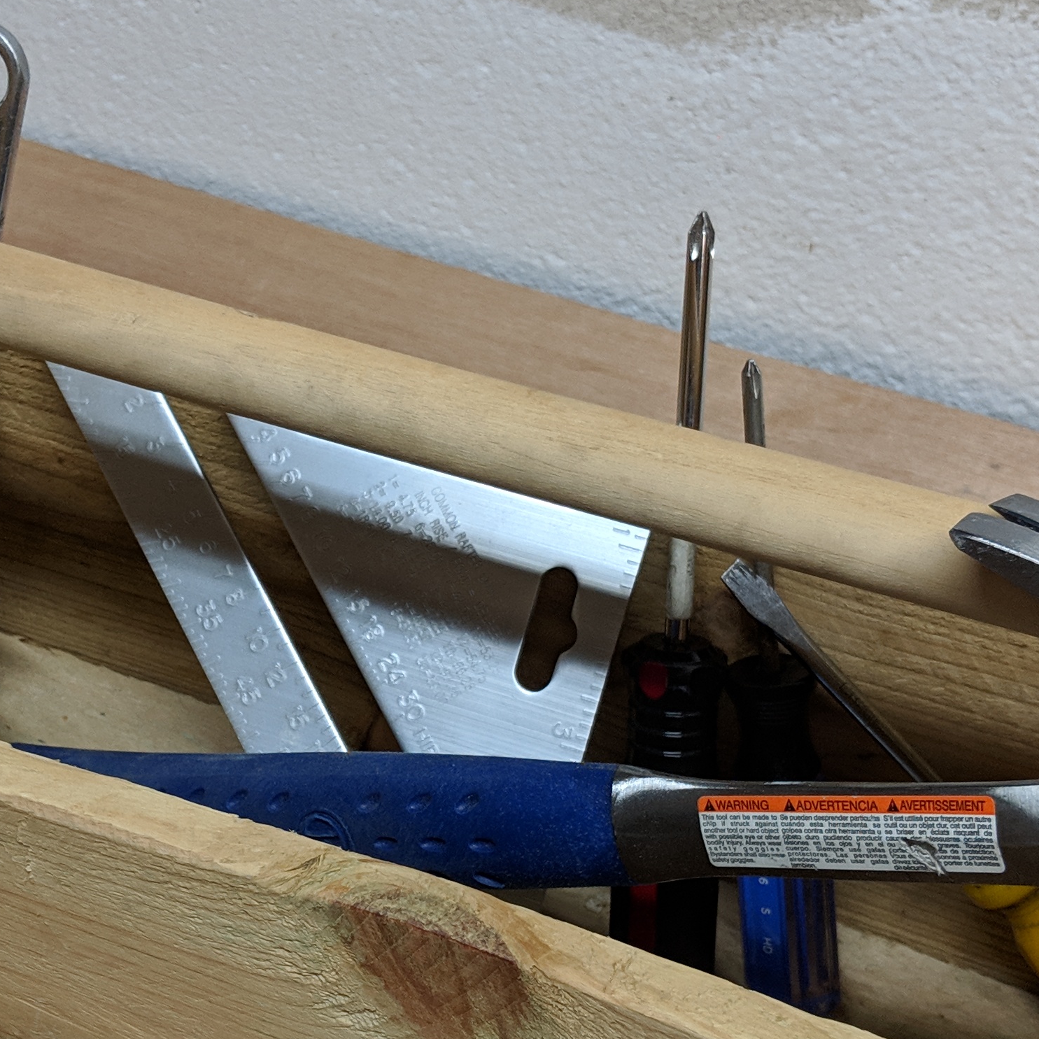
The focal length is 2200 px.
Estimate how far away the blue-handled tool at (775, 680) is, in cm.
54.2
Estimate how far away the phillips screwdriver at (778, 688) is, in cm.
54.2
